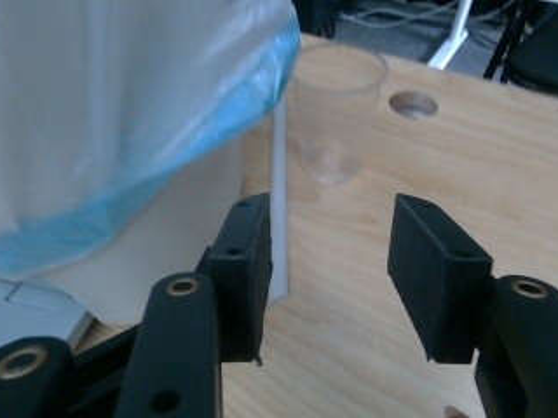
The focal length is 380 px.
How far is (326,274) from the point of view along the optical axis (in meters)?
0.26

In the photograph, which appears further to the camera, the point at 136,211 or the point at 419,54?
the point at 419,54

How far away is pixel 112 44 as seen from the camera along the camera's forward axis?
0.410 ft

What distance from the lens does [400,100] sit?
401mm

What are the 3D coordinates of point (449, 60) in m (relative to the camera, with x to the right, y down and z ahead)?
(0.725, -0.635, 1.577)

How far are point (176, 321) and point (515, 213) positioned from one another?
0.30 meters

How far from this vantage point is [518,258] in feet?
0.86

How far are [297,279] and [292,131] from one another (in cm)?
16.1

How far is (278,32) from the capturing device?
0.17m

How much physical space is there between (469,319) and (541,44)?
982 mm

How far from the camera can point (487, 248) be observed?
0.881ft

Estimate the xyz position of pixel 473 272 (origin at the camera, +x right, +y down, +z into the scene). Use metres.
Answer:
(0.038, 0.012, 0.072)

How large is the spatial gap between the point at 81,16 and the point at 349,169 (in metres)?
0.23

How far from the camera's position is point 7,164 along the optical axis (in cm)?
12.0

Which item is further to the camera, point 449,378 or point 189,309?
point 449,378

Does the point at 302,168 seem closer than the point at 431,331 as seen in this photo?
No

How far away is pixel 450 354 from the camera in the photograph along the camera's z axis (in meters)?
0.08
